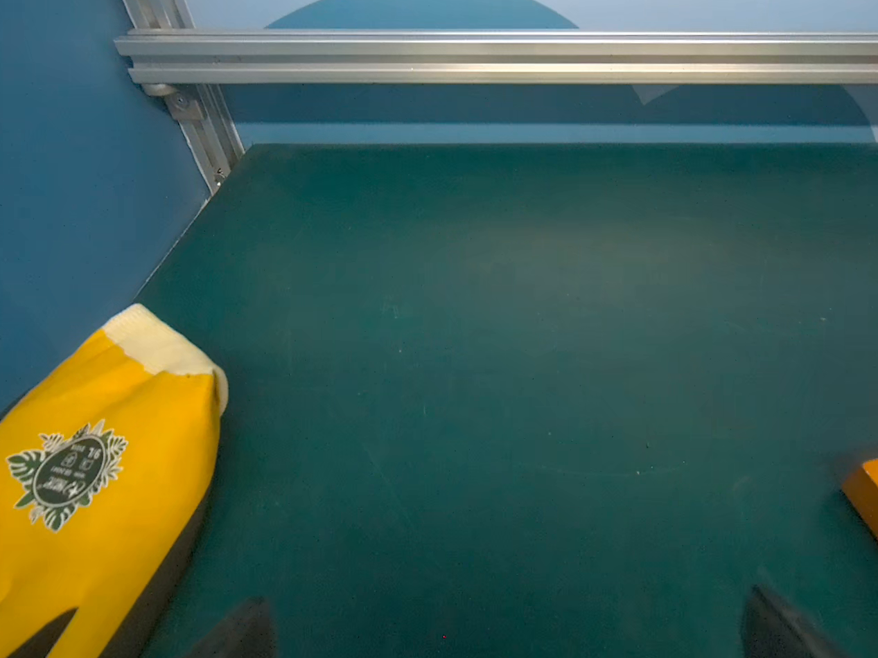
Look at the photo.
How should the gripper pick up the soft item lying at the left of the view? It should pinch a fold of the fabric near the cuff and lift it slowly.
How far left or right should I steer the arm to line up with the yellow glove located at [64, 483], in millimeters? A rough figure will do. 169 mm left
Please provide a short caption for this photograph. Yellow glove on a dark green work surface
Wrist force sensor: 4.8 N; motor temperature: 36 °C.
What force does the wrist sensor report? The wrist sensor reports a force of 4.8 N.
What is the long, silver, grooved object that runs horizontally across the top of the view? It is a metal rail, which appears to be an aluminium extrusion.
